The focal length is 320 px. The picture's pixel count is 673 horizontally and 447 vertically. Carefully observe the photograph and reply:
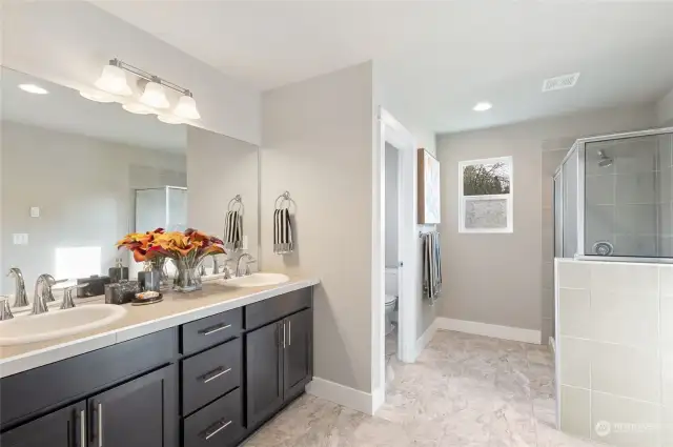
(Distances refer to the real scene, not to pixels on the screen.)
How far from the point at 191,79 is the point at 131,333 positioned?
1636mm

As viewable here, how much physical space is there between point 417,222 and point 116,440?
8.63 feet

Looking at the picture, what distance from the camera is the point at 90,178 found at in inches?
67.6

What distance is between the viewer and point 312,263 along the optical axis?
2.39 meters

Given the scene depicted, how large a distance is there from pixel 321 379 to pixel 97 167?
77.6 inches

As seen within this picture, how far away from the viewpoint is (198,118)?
2.07m

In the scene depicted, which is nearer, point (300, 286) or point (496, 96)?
point (300, 286)

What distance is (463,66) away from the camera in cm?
222

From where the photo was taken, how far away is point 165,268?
2.09 metres

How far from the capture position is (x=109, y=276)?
178 centimetres

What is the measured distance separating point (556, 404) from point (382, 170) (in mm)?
1871

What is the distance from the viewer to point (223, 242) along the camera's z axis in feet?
8.01

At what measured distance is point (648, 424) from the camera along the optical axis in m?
1.76

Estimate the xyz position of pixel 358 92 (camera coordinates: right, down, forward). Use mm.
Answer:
(149, -908, 2189)

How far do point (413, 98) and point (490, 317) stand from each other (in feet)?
8.47

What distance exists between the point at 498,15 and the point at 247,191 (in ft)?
6.62

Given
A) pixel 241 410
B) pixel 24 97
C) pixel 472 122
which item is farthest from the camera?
pixel 472 122

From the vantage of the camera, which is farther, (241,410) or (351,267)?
(351,267)

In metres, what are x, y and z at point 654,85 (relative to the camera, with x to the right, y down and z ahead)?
(2.55, -1.10, 2.54)

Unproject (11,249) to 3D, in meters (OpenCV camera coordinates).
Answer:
(-1.46, 0.12, 1.43)

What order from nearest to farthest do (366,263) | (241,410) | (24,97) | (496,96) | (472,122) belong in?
(24,97) → (241,410) → (366,263) → (496,96) → (472,122)

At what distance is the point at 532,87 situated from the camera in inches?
101
